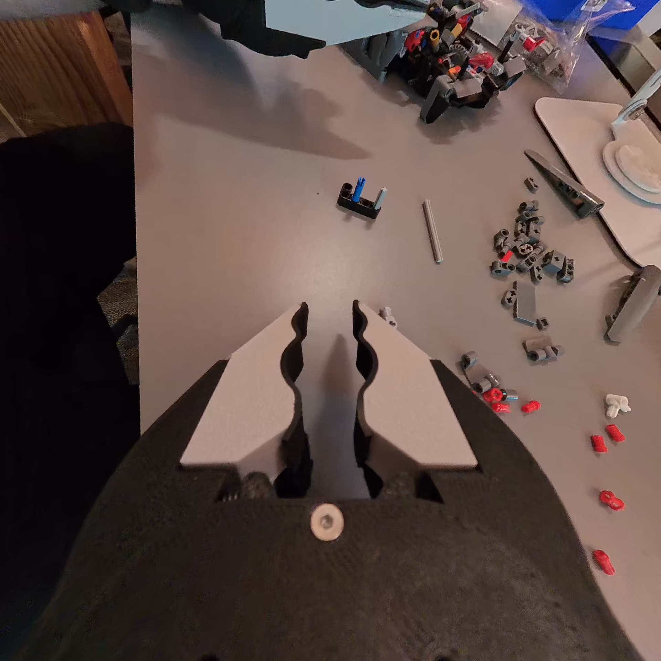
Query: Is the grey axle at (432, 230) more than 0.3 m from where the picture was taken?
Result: No
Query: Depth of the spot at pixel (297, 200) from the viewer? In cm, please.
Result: 19.7 cm
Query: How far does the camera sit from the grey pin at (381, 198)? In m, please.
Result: 0.189 m
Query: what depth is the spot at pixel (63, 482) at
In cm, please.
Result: 20.5 cm
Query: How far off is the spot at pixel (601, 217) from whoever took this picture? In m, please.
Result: 0.264 m
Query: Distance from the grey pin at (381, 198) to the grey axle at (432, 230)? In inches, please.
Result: 1.9 in
